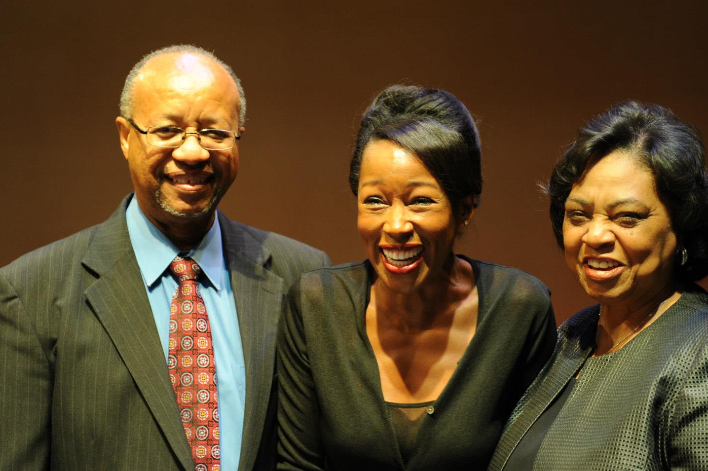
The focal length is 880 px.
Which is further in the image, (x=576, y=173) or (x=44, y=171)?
(x=44, y=171)

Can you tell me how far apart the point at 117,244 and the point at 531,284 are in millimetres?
1056

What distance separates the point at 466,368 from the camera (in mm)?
2084

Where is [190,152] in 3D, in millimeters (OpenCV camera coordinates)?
(-404, -206, 2220)

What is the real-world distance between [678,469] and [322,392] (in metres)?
0.86

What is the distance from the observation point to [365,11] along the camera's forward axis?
13.3 feet

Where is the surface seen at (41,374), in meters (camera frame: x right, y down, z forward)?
(-0.74, 0.33, 2.14)

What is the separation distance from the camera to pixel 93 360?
2131mm

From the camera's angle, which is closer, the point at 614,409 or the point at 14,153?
the point at 614,409

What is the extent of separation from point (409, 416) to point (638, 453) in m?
0.60

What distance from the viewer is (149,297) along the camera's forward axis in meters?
2.25

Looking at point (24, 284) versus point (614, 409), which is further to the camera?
point (24, 284)

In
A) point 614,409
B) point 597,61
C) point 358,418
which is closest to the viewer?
point 614,409

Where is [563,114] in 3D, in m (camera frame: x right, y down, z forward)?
(0.94, -0.55, 3.94)

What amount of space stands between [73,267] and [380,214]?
79 cm

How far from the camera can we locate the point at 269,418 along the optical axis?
7.28 ft

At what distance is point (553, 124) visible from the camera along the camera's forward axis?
3.94m

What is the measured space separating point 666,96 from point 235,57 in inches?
77.9

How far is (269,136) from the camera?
4136mm

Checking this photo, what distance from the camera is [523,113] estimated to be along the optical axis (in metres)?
3.96

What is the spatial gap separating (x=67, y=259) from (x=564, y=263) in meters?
2.38

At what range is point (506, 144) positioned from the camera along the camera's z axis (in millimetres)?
3975

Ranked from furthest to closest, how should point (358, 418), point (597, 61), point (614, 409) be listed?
1. point (597, 61)
2. point (358, 418)
3. point (614, 409)
